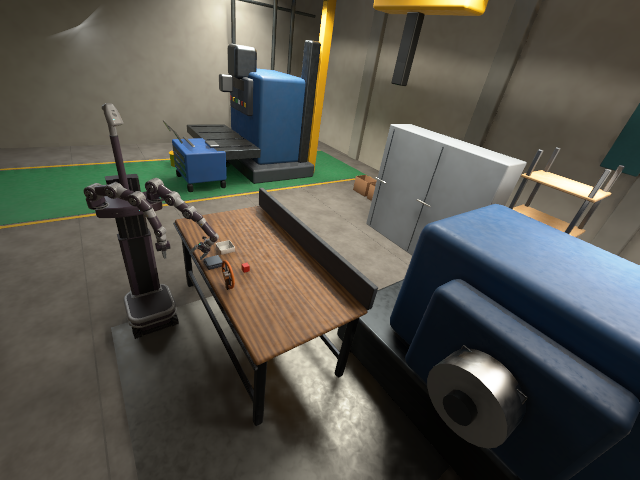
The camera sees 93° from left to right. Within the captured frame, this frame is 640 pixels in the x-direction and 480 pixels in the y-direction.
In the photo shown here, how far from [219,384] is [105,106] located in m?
2.234

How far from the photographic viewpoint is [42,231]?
3.964 metres

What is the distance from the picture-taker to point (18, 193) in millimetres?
4654

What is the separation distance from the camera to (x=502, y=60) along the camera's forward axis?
5.122m

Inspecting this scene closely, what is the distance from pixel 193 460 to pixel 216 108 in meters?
7.834

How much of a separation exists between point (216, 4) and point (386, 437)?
860.0 cm

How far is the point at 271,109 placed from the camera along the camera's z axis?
5783 mm

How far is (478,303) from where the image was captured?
5.851ft

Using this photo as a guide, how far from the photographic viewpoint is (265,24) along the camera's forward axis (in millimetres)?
7570

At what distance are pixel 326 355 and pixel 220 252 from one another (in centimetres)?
139.7

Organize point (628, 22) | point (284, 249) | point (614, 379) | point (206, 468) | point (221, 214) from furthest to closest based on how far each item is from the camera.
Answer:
point (628, 22) > point (221, 214) > point (284, 249) > point (206, 468) > point (614, 379)

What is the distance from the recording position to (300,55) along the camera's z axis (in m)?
8.459

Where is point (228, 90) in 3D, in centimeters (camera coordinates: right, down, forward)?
(-174.5, -285.2, 580.5)

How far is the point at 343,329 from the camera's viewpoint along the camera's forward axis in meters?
3.012

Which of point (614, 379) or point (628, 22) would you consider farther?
point (628, 22)

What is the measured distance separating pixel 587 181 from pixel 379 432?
4.902 meters

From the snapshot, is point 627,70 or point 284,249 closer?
point 284,249

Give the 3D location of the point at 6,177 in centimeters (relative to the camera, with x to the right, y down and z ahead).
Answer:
(-517.4, -103.1, 502.3)

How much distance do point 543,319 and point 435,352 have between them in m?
0.636

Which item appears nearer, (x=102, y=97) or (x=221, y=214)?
(x=221, y=214)

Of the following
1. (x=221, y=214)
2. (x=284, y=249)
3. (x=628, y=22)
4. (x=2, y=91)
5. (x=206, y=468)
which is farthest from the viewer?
(x=2, y=91)

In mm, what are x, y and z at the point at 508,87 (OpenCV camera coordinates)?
(3244, -2625, 5238)

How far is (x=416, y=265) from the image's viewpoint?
228.7 centimetres
